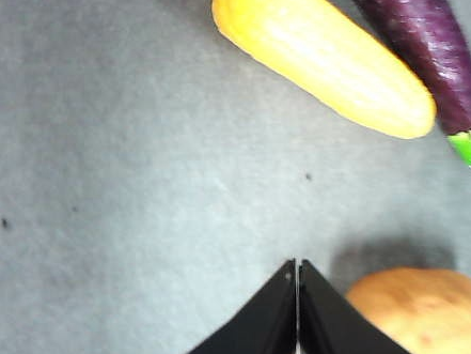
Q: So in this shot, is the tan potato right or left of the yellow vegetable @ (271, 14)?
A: right
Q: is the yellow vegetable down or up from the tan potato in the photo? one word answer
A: up
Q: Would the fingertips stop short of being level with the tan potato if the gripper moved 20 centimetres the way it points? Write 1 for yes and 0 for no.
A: 0
